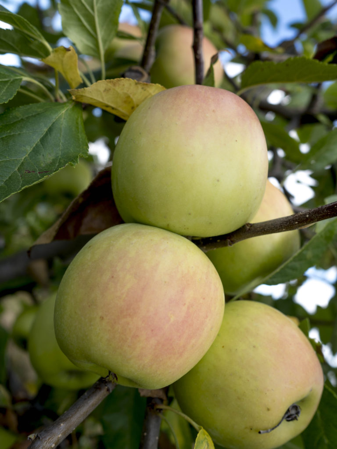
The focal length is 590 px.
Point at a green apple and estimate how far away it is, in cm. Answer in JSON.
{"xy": [139, 305], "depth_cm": 24.4}
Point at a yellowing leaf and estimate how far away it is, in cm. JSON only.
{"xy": [116, 95], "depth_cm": 28.9}
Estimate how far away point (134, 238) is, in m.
0.258
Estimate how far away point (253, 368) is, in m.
0.275
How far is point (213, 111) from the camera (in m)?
0.265
